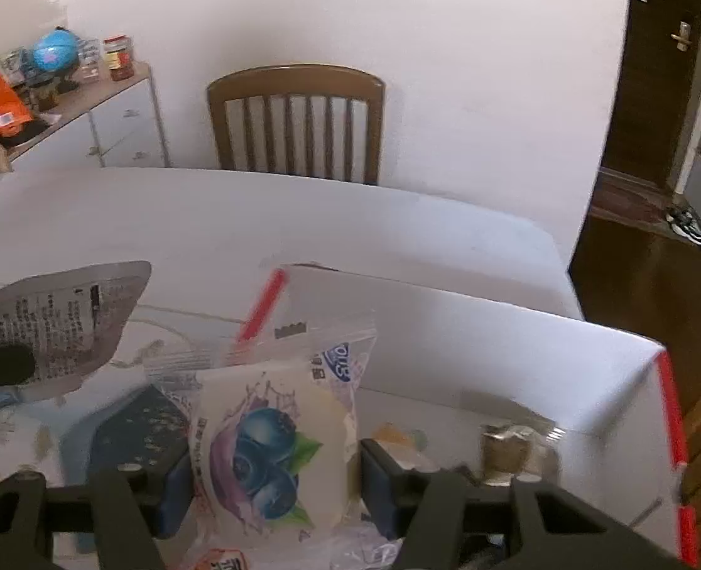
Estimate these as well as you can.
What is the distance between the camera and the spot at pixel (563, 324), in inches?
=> I'd say 10.7 in.
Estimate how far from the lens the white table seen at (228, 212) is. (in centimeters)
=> Close to 53.5 cm.
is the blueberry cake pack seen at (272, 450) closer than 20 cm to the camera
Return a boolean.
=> True
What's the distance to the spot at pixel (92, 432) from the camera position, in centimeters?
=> About 29.8 cm.
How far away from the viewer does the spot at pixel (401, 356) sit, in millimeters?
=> The camera is 319 mm from the spot at pixel (401, 356).
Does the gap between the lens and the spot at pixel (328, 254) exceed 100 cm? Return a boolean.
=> False
